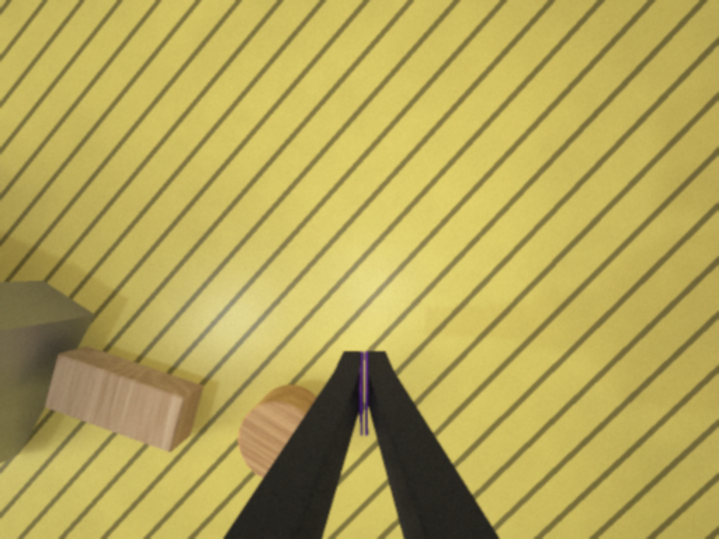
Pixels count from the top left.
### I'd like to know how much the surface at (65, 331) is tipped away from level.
About 90°.

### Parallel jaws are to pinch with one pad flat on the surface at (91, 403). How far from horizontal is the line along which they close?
About 90°.

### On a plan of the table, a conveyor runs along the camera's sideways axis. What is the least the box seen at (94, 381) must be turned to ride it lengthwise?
About 16°.

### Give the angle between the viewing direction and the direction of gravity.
About 6°.

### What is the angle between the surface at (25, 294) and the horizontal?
About 90°.

